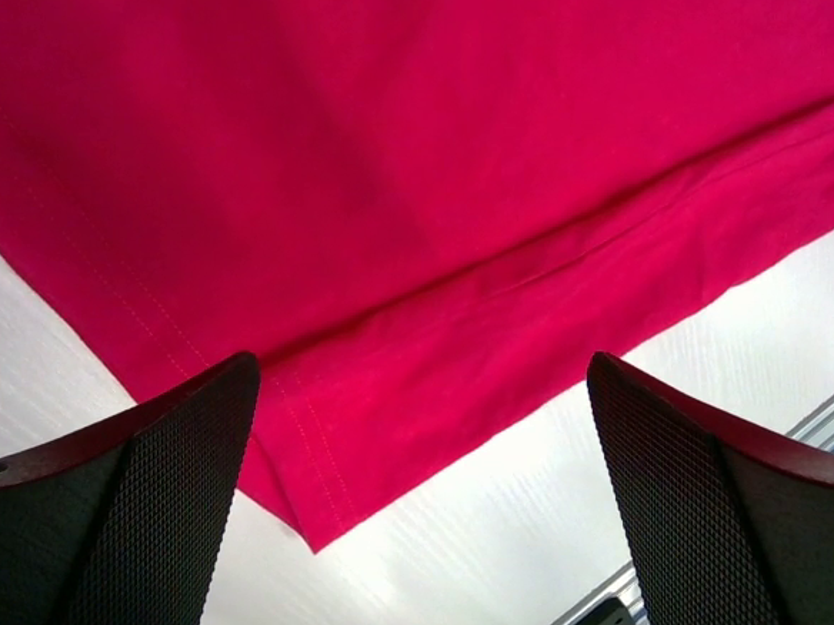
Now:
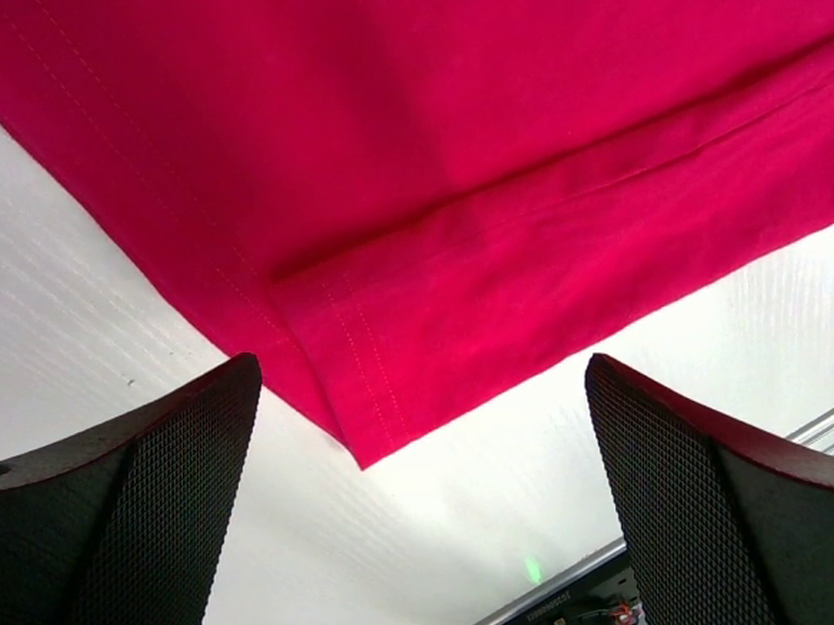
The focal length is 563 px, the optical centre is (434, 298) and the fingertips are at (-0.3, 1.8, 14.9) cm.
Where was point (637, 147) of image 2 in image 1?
[533, 257]
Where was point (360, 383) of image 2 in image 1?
[311, 469]
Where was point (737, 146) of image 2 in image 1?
[613, 252]
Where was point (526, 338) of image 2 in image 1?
[456, 420]
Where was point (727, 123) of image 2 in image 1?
[602, 235]
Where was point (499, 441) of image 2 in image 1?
[441, 519]
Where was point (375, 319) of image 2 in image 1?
[322, 410]
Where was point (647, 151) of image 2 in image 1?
[541, 260]
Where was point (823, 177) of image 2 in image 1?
[688, 272]
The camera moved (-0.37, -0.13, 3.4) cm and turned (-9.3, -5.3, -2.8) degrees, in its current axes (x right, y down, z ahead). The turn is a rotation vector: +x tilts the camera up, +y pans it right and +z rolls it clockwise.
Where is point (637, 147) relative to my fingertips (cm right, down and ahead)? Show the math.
Same point in image 1: (533, 257)
Lens distortion: small
With the camera's turn undone = (533, 257) rotated by (9.3, 5.3, 2.8) degrees = (595, 168)
Shift in x = 595 - 637 = -42 px
Pixels from centre = 595 - 434 = 161 px
Depth = (focal length × move right - pixels from centre × move ahead) / shift = (563 × (-0.37) - 161 × 3.4) / (-42) = (-208.31 - 547.4) / (-42) = -755.71 / (-42) = 18.0 cm
Right of the camera = (x - centre x) × depth / focal length = (637 - 434) × 18.0 / 563 = 6.5 cm
Down from the camera = (y - centre y) × depth / focal length = (147 - 298) × 18.0 / 563 = -4.8 cm
Offset = (right, down, depth) - fingertips = (6.5, -4.8, 18.0) - (-0.3, 1.8, 14.9) = (6.8, -6.6, 3.1) cm
Is that point where the fingertips would close? no
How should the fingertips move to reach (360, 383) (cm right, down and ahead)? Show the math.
Same point in image 1: (311, 469)
Lens distortion: small
With the camera's turn undone = (311, 469) rotated by (9.3, 5.3, 2.8) degrees = (362, 367)
Shift in y = 367 - 383 = -16 px
Pixels from centre = 367 - 298 = 69 px
Depth = (focal length × move down - pixels from centre × move ahead) / shift = (563 × (-0.13) - 69 × 3.4) / (-16) = (-73.19 - 234.6) / (-16) = -307.79 / (-16) = 19.2 cm
Right of the camera = (x - centre x) × depth / focal length = (360 - 434) × 19.2 / 563 = -2.5 cm
Down from the camera = (y - centre y) × depth / focal length = (383 - 298) × 19.2 / 563 = 2.9 cm
Offset = (right, down, depth) - fingertips = (-2.5, 2.9, 19.2) - (-0.3, 1.8, 14.9) = (-2.2, 1.1, 4.3) cm
Is that point where the fingertips would close? no
